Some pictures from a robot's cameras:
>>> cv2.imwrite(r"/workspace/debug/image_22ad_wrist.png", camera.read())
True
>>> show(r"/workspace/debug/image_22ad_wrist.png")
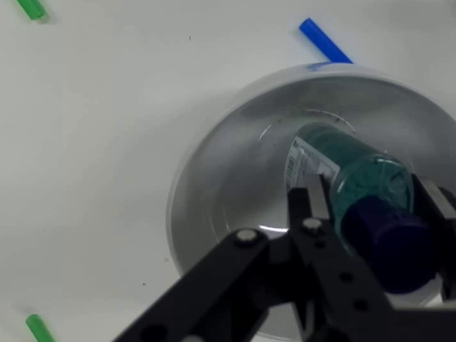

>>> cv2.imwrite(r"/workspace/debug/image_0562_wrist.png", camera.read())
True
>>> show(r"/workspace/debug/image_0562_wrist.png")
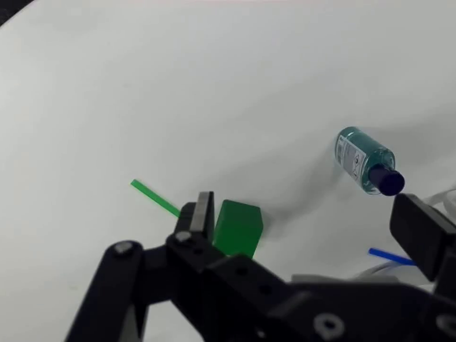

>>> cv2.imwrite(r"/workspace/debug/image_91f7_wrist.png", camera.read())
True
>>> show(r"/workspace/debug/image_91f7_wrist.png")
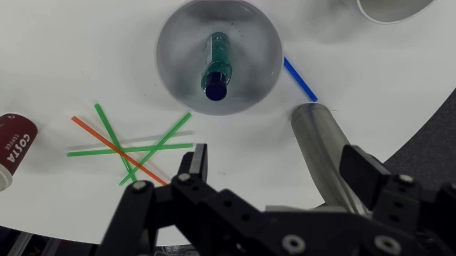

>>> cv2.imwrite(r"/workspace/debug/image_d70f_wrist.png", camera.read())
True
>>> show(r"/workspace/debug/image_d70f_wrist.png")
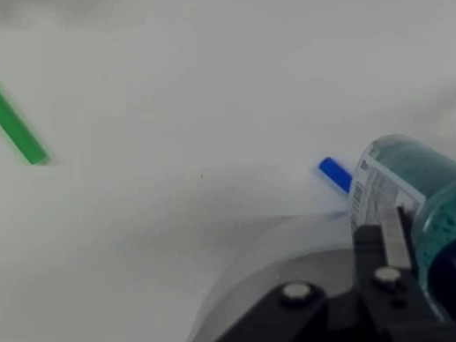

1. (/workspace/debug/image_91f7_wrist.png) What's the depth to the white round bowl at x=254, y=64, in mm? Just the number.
352
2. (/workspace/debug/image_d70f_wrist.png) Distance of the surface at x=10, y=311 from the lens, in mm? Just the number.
360
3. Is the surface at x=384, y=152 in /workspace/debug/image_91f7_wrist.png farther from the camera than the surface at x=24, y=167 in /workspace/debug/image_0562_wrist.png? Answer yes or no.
Yes.
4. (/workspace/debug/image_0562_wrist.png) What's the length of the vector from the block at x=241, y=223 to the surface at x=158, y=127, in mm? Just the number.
149
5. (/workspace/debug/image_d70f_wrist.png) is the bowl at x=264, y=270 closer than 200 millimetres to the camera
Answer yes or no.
No.
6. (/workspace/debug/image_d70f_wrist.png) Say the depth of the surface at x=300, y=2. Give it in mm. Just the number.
278
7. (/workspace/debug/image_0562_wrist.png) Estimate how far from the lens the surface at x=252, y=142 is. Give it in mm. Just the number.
391
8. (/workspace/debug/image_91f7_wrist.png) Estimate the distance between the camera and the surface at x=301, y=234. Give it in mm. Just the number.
75
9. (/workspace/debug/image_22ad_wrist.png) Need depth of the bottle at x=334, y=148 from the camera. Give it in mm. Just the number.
182
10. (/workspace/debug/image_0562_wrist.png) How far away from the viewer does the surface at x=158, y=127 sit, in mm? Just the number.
383
